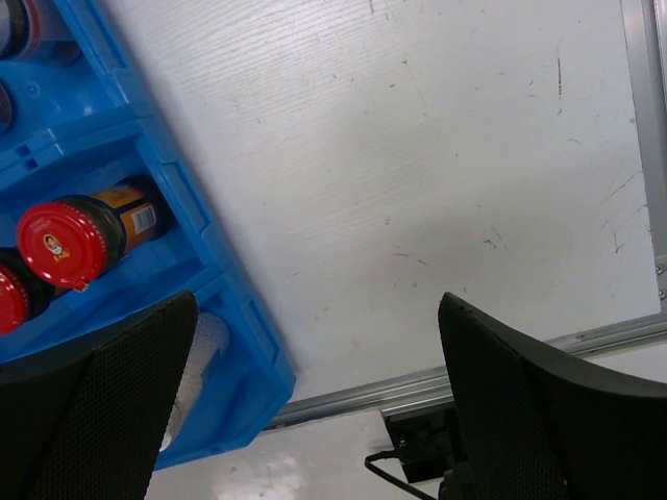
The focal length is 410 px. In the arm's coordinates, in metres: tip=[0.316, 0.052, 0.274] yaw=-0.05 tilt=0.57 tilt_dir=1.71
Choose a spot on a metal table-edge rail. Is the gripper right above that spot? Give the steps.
Metal table-edge rail: at (417, 385)
Going straight down, the gripper lands at: (359, 185)
Offset right in the picture ≈ 0.074 m
Offset up in the picture ≈ -0.231 m
Picture right, in the arm's axes = (cos(yaw), sin(yaw)) = (cos(-0.05), sin(-0.05)) = (0.999, -0.050)
Picture up, in the arm's axes = (-sin(yaw), cos(yaw)) = (0.050, 0.999)
Move = offset right · picture right + offset up · picture up = 0.074 · (0.999, -0.050) + (-0.231) · (0.050, 0.999) = (0.062, -0.234) m
Goal = tip + move = (0.316, 0.052) + (0.062, -0.234) = (0.378, -0.182) m
Length of the move = √(0.062² + (-0.234)²) = 0.242 m
Lined up (within 0.02 m)? 0.242 ≥ 0.02, so no
